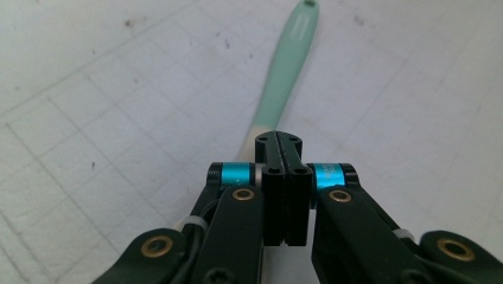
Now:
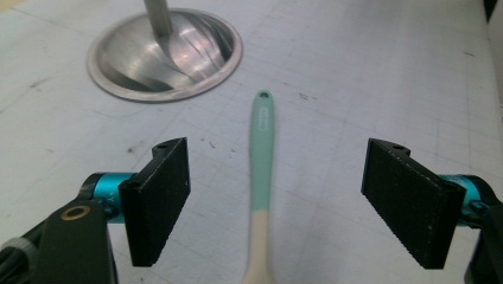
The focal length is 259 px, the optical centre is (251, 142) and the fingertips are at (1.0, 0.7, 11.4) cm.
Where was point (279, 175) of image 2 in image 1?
[300, 98]
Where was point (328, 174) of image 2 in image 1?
[363, 114]
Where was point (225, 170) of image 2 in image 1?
[235, 75]
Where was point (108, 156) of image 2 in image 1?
[101, 23]
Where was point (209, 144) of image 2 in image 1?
[224, 42]
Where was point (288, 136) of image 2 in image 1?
[326, 59]
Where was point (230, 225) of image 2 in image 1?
[220, 136]
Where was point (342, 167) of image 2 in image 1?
[385, 111]
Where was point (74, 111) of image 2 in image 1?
out of view
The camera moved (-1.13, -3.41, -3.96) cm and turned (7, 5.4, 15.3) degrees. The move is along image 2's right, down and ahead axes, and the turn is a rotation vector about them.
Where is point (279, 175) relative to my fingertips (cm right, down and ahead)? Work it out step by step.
Same point in image 1: (300, 98)
Lens distortion: small
Corrected for the turn = (300, 98) rotated by (-7, -5.4, -15.3) degrees = (266, 122)
Shift in y = 122 - 175 = -53 px
Pixels from centre = 122 - 142 = -20 px
Depth = (focal length · move down - pixels from centre · move ahead) / shift = (259 · (-3.41) - (-20) · (-3.96)) / (-53) = (-883.19 - 79.2) / (-53) = -962.39 / (-53) = 18.2 cm
Right of the camera = (x - centre x) · depth / focal length = (279 - 251) · 18.2 / 259 = 2.0 cm
Down from the camera = (y - centre y) · depth / focal length = (175 - 142) · 18.2 / 259 = 2.3 cm
Offset = (right, down, depth) - fingertips = (2.0, 2.3, 18.2) - (1.0, 0.7, 11.4) = (1.0, 1.6, 6.8) cm
If I closed now, would that point be between the fingertips? no
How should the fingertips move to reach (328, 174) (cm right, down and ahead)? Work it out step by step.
Same point in image 1: (363, 114)
Lens distortion: small
Corrected for the turn = (363, 114) rotated by (-7, -5.4, -15.3) degrees = (328, 122)
Shift in y = 122 - 174 = -52 px
Pixels from centre = 122 - 142 = -20 px
Depth = (focal length · move down - pixels from centre · move ahead) / shift = (259 · (-3.41) - (-20) · (-3.96)) / (-52) = (-883.19 - 79.2) / (-52) = -962.39 / (-52) = 18.5 cm
Right of the camera = (x - centre x) · depth / focal length = (328 - 251) · 18.5 / 259 = 5.5 cm
Down from the camera = (y - centre y) · depth / focal length = (174 - 142) · 18.5 / 259 = 2.3 cm
Offset = (right, down, depth) - fingertips = (5.5, 2.3, 18.5) - (1.0, 0.7, 11.4) = (4.5, 1.6, 7.1) cm
If I closed now, would that point be between the fingertips? no
